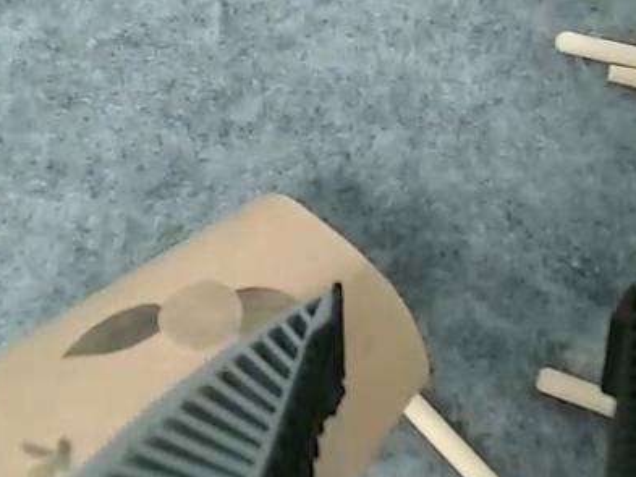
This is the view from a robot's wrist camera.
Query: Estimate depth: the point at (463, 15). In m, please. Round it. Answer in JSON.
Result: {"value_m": 0.18}
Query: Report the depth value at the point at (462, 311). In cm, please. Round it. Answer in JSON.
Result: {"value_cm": 17}
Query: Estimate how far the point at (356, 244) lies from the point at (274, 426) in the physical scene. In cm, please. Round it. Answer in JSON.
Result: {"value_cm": 8}
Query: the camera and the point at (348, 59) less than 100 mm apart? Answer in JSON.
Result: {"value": false}
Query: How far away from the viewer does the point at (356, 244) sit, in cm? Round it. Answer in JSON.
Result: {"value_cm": 17}
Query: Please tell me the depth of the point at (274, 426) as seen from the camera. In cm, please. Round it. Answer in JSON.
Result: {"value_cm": 10}
